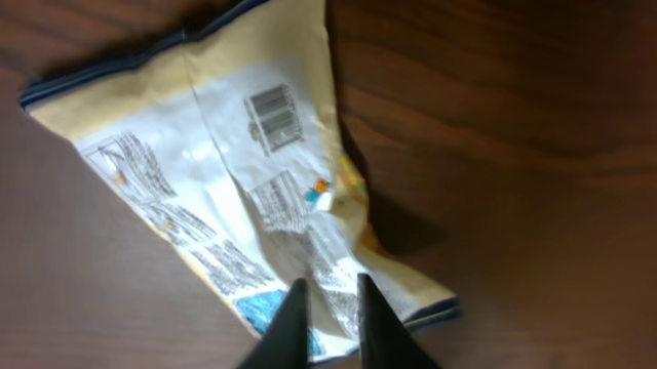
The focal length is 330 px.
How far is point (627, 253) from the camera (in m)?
0.301
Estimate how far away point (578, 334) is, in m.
0.338
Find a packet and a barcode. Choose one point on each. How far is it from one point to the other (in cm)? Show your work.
Packet: at (197, 119), depth: about 15.6 cm
Barcode: at (272, 101), depth: about 16.1 cm
Gap across the image: about 3.6 cm
Depth gap = 16.1 - 15.6 = 0.5 cm
Straight-line distance = sqrt(gap across the image^2 + depth gap^2) = sqrt(3.6^2 + 0.5^2) = 3.6 cm
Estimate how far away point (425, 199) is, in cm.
22.6
